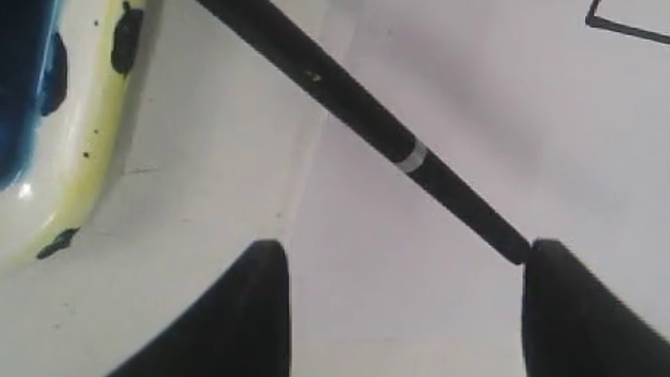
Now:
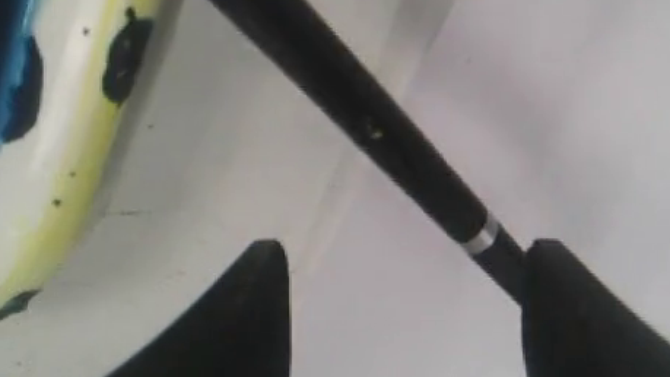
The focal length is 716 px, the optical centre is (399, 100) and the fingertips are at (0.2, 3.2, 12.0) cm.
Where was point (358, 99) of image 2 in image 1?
[301, 55]
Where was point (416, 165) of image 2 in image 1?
[350, 102]
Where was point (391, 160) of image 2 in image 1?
[331, 99]
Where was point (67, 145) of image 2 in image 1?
[89, 111]
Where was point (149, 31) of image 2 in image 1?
[141, 17]
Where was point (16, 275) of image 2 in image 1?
[61, 215]
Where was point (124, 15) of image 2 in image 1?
[122, 7]
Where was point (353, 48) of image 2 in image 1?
[296, 21]
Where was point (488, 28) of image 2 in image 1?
[402, 4]
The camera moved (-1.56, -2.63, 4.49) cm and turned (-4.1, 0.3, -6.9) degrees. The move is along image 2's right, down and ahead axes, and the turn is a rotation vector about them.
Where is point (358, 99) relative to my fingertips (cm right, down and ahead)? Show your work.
Match in image 1: (301, 55)
Lens distortion: small
Corrected for the turn = (301, 55) rotated by (4.1, -0.3, 6.9) degrees = (306, -9)
Shift in y = -9 - 99 = -108 px
Pixels from centre = -9 - 100 = -109 px
Depth = (focal length × move down - pixels from centre × move ahead) / shift = (716 × (-2.63) - (-109) × 4.49) / (-108) = (-1883.08 - (-489.41)) / (-108) = -1393.67 / (-108) = 12.9 cm
Right of the camera = (x - centre x) × depth / focal length = (358 - 399) × 12.9 / 716 = -0.7 cm
Down from the camera = (y - centre y) × depth / focal length = (99 - 100) × 12.9 / 716 = 0.0 cm
Offset = (right, down, depth) - fingertips = (-0.7, 0.0, 12.9) - (0.2, 3.2, 12.0) = (-0.9, -3.2, 0.9) cm
Is that point where the fingertips would close? no
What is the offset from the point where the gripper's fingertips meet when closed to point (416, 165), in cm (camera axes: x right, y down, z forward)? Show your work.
Match in image 1: (350, 102)
Lens distortion: small
Corrected for the turn = (350, 102) rotated by (4.1, -0.3, 6.9) degrees = (349, 45)
Shift in y = 45 - 165 = -120 px
Pixels from centre = 45 - 100 = -55 px
Depth = (focal length × move down - pixels from centre × move ahead) / shift = (716 × (-2.63) - (-55) × 4.49) / (-120) = (-1883.08 - (-246.95)) / (-120) = -1636.13 / (-120) = 13.6 cm
Right of the camera = (x - centre x) × depth / focal length = (416 - 399) × 13.6 / 716 = 0.3 cm
Down from the camera = (y - centre y) × depth / focal length = (165 - 100) × 13.6 / 716 = 1.2 cm
Offset = (right, down, depth) - fingertips = (0.3, 1.2, 13.6) - (0.2, 3.2, 12.0) = (0.1, -2.0, 1.6) cm
Is that point where the fingertips would close? no
